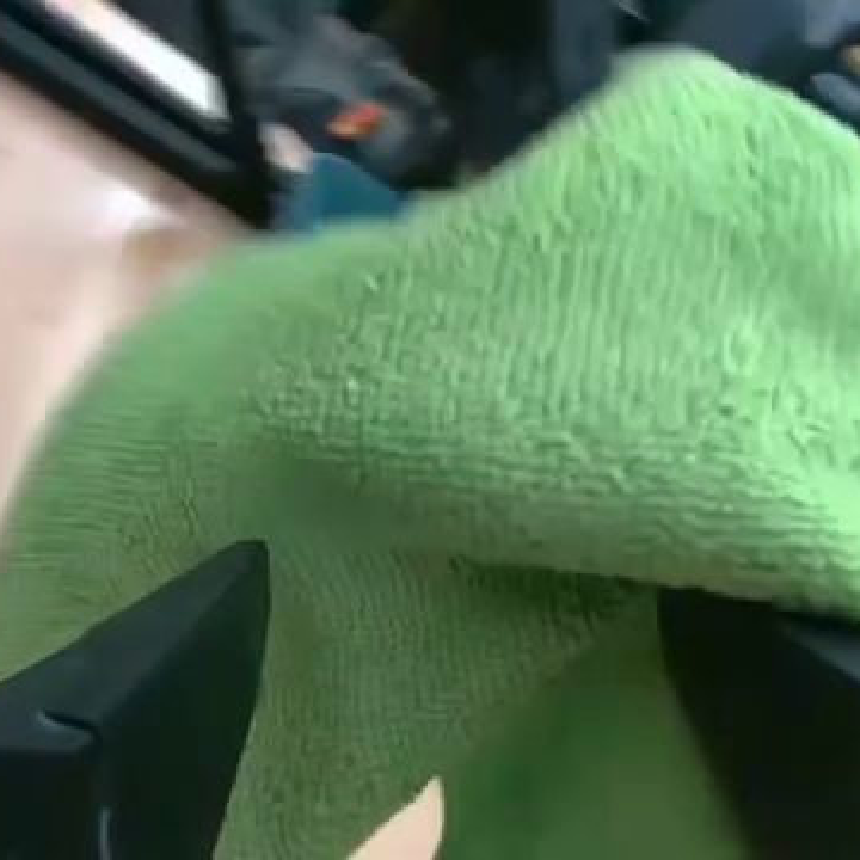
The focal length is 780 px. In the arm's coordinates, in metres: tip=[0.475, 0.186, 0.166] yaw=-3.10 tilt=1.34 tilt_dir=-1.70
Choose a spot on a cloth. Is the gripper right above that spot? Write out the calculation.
Cloth: at (581, 431)
Going straight down, the gripper lands at: (467, 565)
Gap right in the image ≈ -0.010 m (measured parallel to the ground, though from here the point appears right of the landing spot)
Gap up in the image ≈ -0.010 m (measured parallel to the ground, though from here the point appears above the landing spot)
Image right, in the arm's axes = (cos(yaw), sin(yaw)) = (cos(-3.10), sin(-3.10)) = (-0.999, -0.042)
Image up, in the arm's axes = (-sin(yaw), cos(yaw)) = (0.042, -0.999)
Move = gap right × image right + gap up × image up = -0.010 × (-0.999, -0.042) + (-0.010) × (0.042, -0.999) = (0.010, 0.010) m
Goal = tip + move = (0.475, 0.186) + (0.010, 0.010) = (0.485, 0.196) m
Length of the move = √(0.010² + 0.010²) = 0.014 m
Lined up (within 0.02 m)? 0.014 < 0.02, so yes
